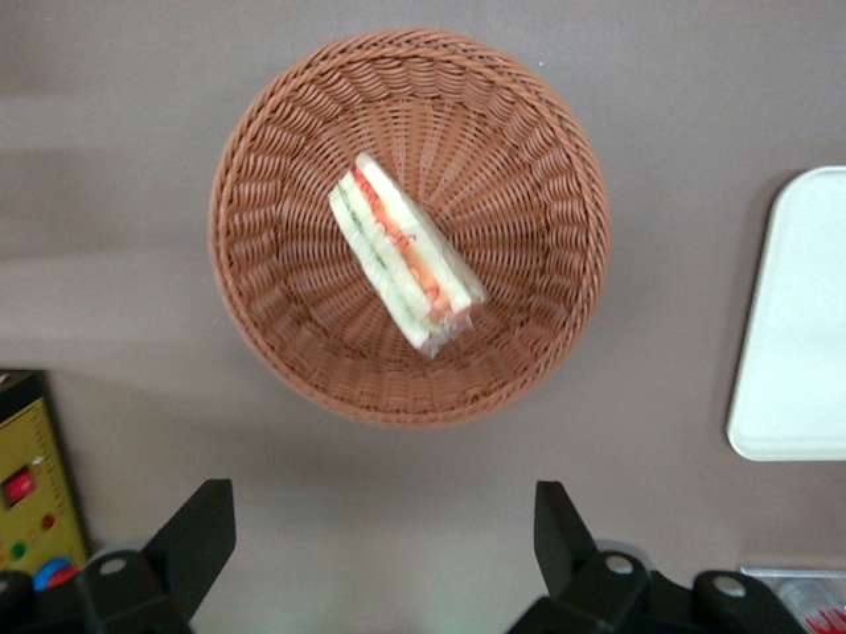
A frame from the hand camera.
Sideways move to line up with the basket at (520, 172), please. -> right 8.6 cm
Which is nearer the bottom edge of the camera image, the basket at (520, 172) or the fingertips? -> the fingertips
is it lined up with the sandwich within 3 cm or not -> no
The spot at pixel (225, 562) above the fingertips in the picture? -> no
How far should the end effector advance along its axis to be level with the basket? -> ~25.6 cm
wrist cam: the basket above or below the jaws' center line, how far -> up 12.9 cm
